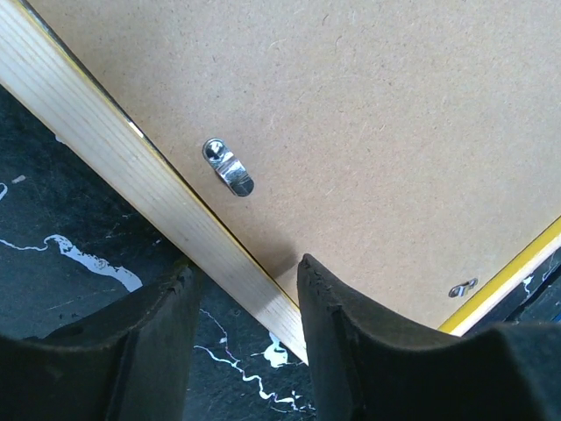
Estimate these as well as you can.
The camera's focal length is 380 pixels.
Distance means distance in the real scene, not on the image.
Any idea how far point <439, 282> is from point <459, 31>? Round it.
roughly 5in
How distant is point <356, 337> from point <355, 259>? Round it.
roughly 4in
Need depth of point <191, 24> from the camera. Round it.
roughly 4in
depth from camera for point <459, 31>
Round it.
roughly 6in
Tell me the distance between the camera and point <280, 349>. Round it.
roughly 8in
